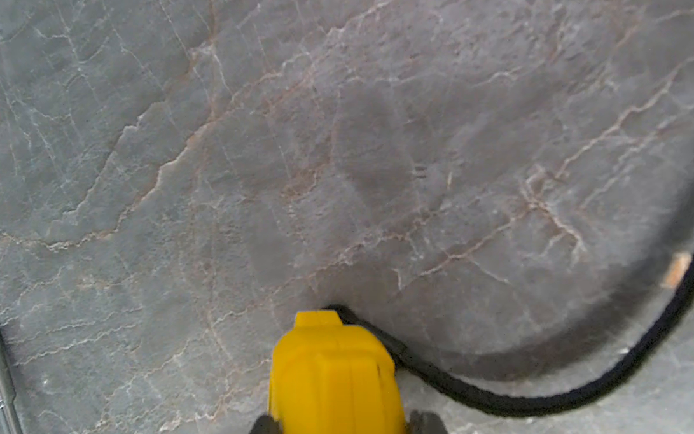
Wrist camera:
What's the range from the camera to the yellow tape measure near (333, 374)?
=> 8.3 cm
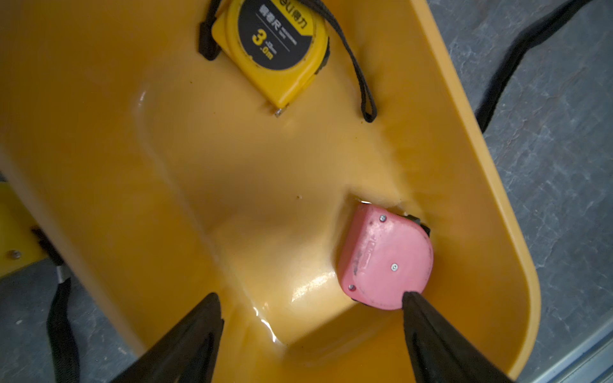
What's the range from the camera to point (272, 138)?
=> 14.4 cm
